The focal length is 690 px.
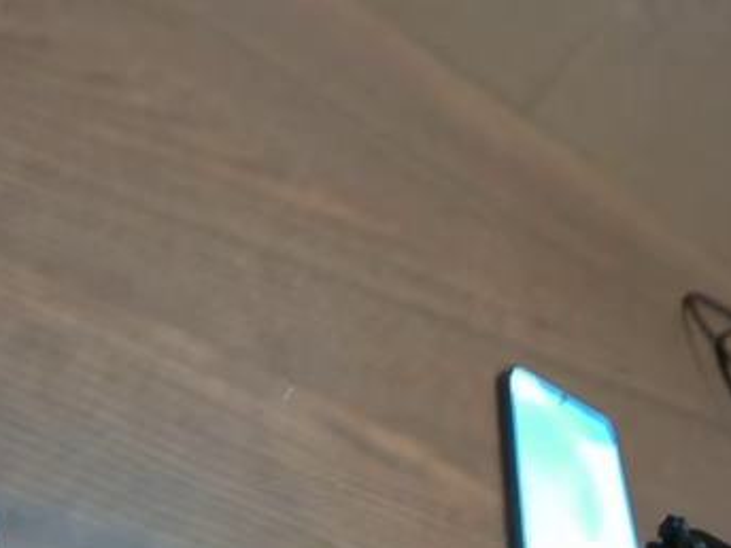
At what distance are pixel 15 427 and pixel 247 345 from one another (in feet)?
0.29

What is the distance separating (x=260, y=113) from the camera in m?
0.35

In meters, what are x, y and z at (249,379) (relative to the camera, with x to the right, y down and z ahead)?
(-0.042, 0.038, 0.244)

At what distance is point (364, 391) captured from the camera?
27.6 cm

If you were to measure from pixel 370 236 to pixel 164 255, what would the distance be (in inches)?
4.76

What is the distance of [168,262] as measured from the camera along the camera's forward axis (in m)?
0.25

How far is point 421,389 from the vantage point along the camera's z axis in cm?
29.9

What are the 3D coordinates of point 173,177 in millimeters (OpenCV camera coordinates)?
(-79, -40, 283)

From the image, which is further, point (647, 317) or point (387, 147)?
point (647, 317)

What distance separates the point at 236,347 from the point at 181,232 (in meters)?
0.05

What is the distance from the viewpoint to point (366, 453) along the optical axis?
25.7cm

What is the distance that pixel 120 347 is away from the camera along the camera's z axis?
21.9cm

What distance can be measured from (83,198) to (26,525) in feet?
0.40

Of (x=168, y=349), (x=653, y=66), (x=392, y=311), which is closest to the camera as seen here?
(x=168, y=349)

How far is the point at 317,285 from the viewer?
298 millimetres

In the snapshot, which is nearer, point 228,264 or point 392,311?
point 228,264

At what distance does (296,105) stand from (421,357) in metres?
0.16

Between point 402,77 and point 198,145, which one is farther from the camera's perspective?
point 402,77

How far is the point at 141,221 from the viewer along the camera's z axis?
25.7cm

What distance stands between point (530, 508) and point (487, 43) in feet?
1.29

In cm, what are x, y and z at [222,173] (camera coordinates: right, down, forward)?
(-6.3, -4.4, 30.4)

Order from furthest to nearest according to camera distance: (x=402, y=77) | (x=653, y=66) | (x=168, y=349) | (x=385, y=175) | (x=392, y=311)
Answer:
(x=653, y=66) → (x=402, y=77) → (x=385, y=175) → (x=392, y=311) → (x=168, y=349)

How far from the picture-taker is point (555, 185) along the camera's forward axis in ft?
1.80
